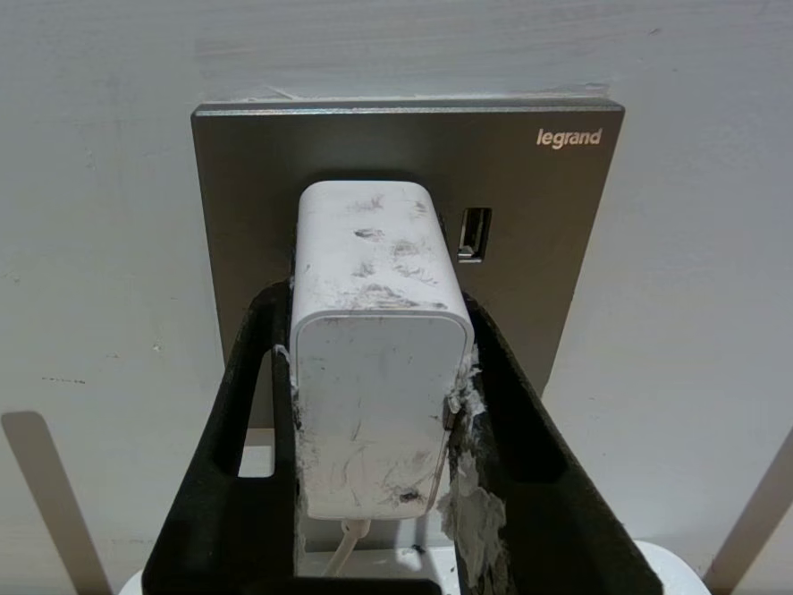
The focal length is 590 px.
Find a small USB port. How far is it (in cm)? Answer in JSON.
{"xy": [478, 216], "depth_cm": 13.3}
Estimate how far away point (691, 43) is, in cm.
12.0
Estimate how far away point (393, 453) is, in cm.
10.9
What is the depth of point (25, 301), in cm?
15.1
